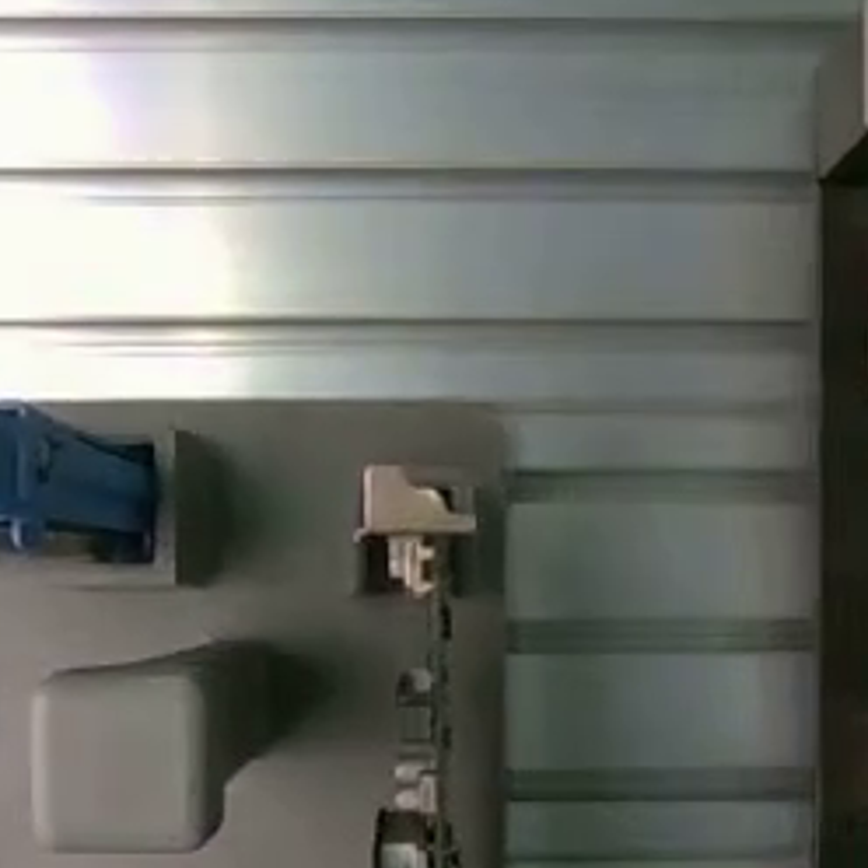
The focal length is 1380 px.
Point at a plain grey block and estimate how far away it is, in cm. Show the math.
Position in the image: (138, 740)
Opposite edges: (152, 659), (152, 852)
Apparent span = 852 - 659 = 193 px
Real span: about 3.1 cm
Depth = focal length * real span / apparent span = 1380 * 3.1 / 193 = 22.2 cm
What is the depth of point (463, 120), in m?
0.36
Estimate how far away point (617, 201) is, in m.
0.36
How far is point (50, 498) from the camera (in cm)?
24.1
